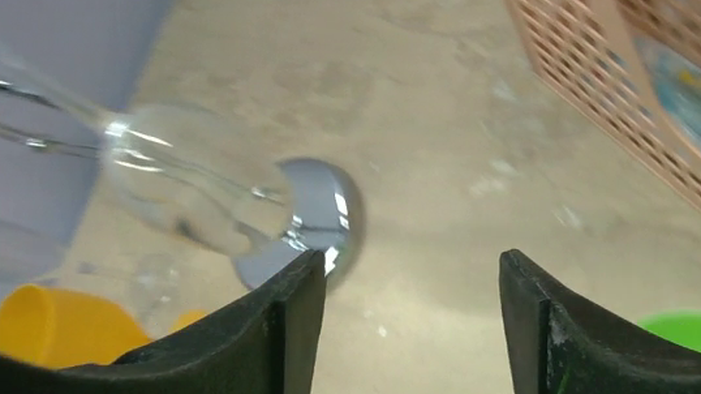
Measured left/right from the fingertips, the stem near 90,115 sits 14.3 centimeters to the left.
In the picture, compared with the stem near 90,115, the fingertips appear lower.
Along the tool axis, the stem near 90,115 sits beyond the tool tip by 9.1 centimeters.
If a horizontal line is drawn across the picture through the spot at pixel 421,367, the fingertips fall above it.
